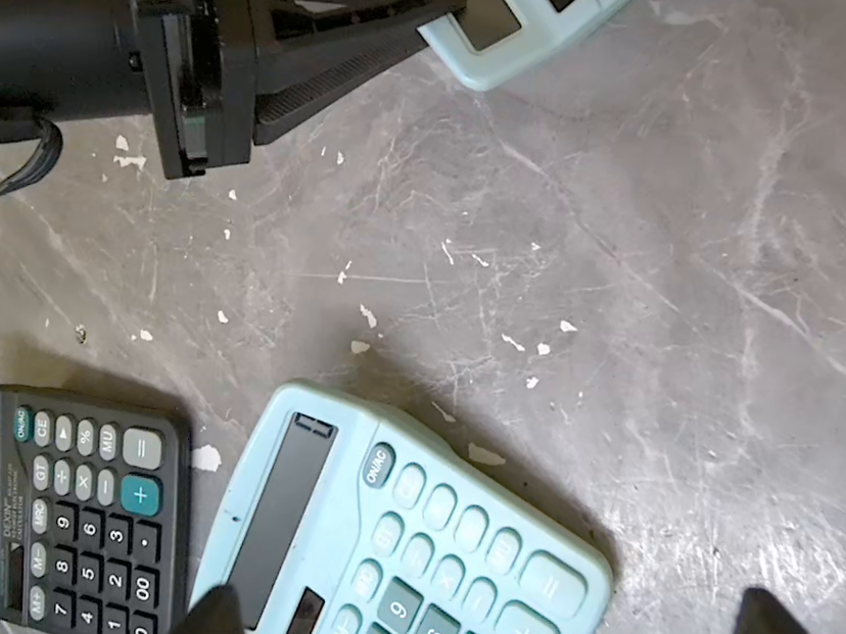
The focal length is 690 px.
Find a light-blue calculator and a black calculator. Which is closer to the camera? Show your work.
Light-blue calculator: pixel (425, 599), depth: about 27.4 cm
Black calculator: pixel (57, 497), depth: about 36.3 cm
Comparison: 27.4 < 36.3
Closer: light-blue calculator
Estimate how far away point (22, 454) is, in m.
0.37
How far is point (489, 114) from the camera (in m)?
0.28
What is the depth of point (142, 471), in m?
0.35
